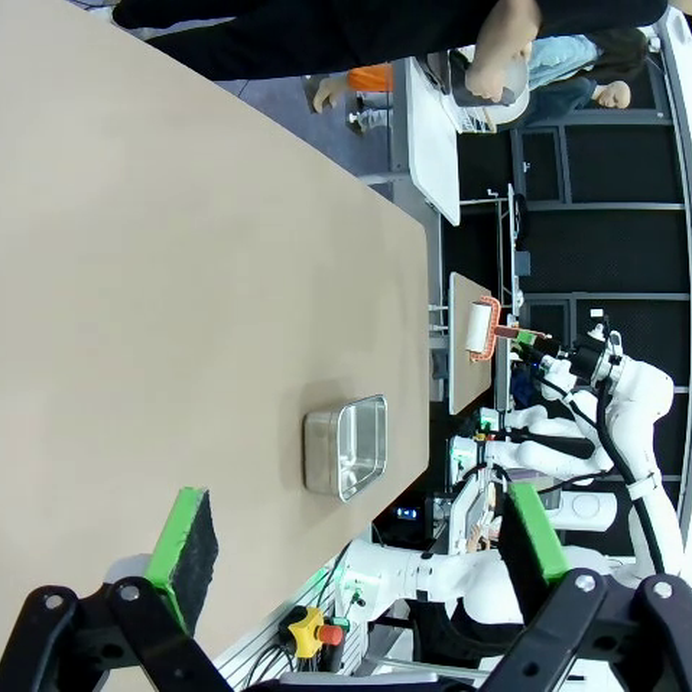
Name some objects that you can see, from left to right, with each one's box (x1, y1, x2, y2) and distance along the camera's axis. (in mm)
- clear rectangular container: [303, 394, 387, 503], 757 mm
- white table: [360, 58, 461, 225], 1292 mm

